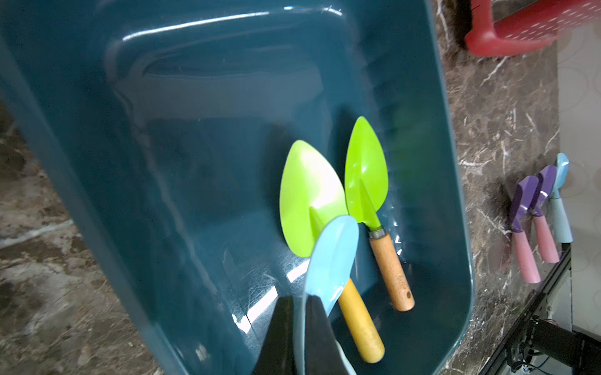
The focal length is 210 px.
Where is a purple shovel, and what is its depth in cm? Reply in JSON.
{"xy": [545, 190], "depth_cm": 43.8}
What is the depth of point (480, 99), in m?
0.34
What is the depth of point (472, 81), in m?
0.33
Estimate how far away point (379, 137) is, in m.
0.23
